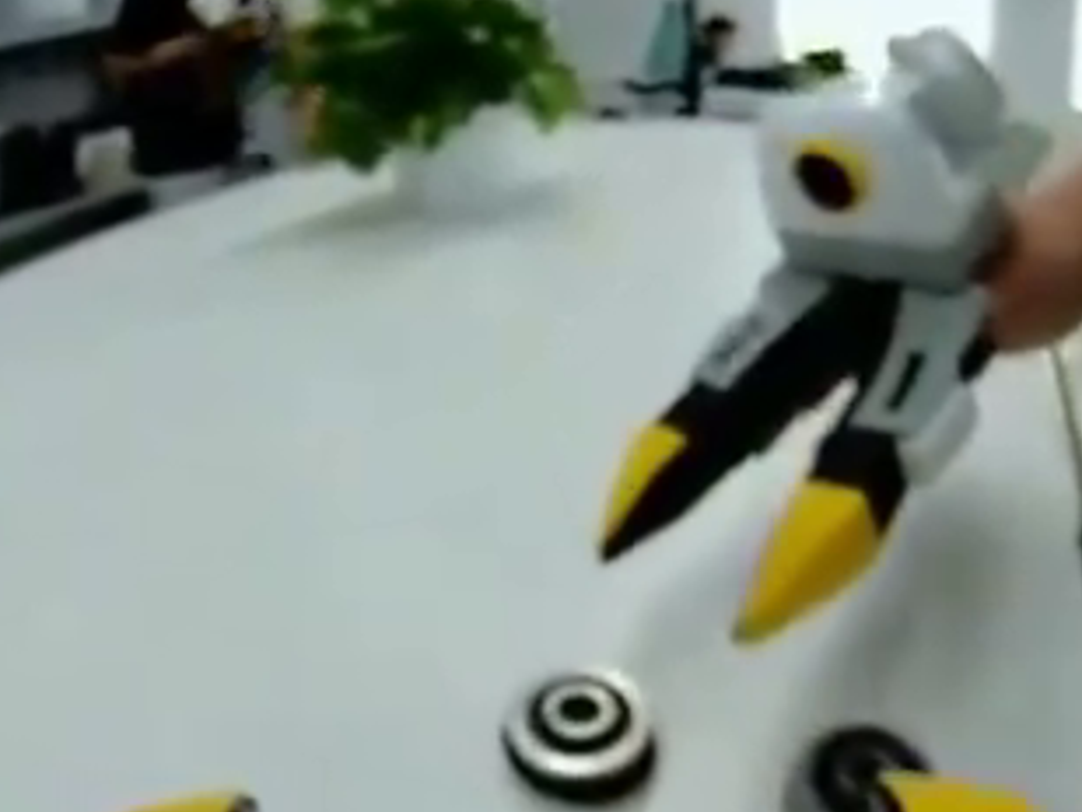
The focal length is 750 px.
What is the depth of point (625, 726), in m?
0.200
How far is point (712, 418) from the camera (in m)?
0.240
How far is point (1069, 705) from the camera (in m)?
0.207
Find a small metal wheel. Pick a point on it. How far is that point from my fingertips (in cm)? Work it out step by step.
Where the fingertips would meet: at (571, 802), depth: about 11.6 cm
Small metal wheel: at (579, 740), depth: about 19.4 cm
Ahead = object depth - fingertip depth = 19.4 - 11.6 = 7.8 cm
Right of the fingertips: about 0.5 cm
Down from the fingertips: about 2.0 cm
Straight-line distance = sqrt(ahead^2 + right^2 + down^2) = sqrt(7.8^2 + 0.5^2 + 2.0^2) = 8.1 cm
